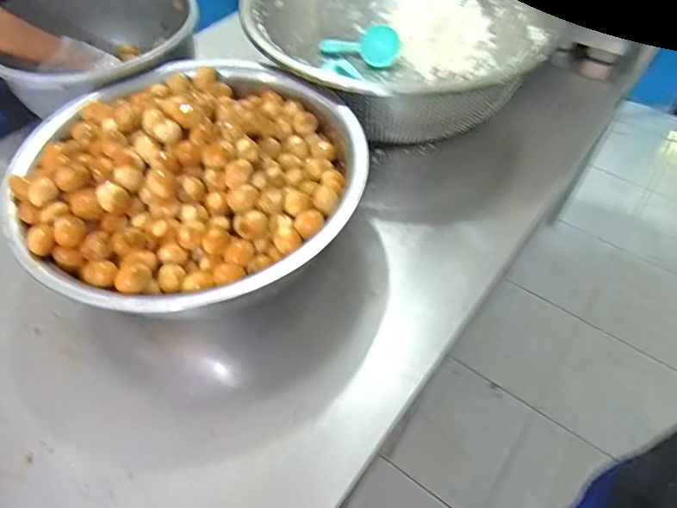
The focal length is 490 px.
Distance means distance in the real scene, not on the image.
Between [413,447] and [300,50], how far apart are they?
113.9 cm

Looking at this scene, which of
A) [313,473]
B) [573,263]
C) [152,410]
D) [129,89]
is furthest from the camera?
[573,263]

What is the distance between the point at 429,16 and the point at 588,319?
4.131 ft

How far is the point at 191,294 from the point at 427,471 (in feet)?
3.421

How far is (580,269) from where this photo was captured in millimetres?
1903

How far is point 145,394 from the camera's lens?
72.8 centimetres

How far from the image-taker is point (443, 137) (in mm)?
1047

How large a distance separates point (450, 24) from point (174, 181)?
81.6 cm

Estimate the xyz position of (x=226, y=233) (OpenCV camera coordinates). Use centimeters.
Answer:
(-16.5, -3.0, 72.2)

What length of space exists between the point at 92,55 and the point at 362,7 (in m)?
0.698

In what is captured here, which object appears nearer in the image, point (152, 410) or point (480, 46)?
point (152, 410)

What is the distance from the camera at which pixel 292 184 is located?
0.818 meters

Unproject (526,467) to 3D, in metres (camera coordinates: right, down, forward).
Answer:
(0.529, 0.601, 1.379)

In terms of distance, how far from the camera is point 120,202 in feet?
2.334

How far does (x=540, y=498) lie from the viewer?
1303 mm

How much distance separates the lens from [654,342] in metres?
1.727

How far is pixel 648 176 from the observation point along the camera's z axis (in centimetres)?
222.1

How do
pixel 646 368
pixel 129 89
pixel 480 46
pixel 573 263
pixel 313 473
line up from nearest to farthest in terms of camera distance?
pixel 313 473 < pixel 129 89 < pixel 480 46 < pixel 646 368 < pixel 573 263

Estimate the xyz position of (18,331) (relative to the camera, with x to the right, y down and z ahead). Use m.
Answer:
(-0.505, 0.123, 0.775)

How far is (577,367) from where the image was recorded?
158.2cm

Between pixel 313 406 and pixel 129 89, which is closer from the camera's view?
pixel 313 406

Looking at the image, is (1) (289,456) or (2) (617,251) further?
(2) (617,251)

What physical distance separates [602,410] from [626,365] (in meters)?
0.169
